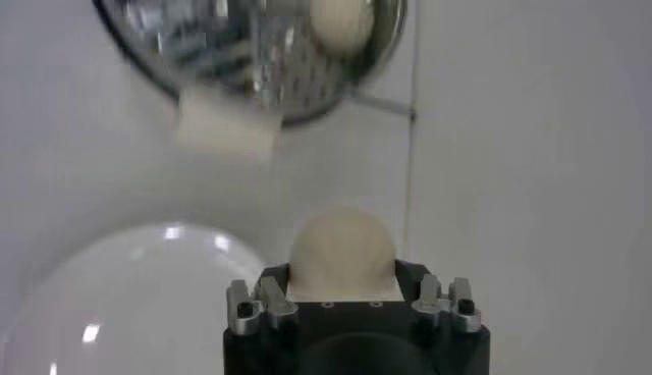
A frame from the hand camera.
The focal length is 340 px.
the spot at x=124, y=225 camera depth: 41.6 cm.
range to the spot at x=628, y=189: 30.9 cm.
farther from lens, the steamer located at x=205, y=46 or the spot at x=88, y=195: The spot at x=88, y=195.
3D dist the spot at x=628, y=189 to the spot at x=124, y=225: 54.6 cm.
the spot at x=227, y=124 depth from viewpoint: 28.3 cm.
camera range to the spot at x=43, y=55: 39.4 cm.
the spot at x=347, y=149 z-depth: 55.6 cm.
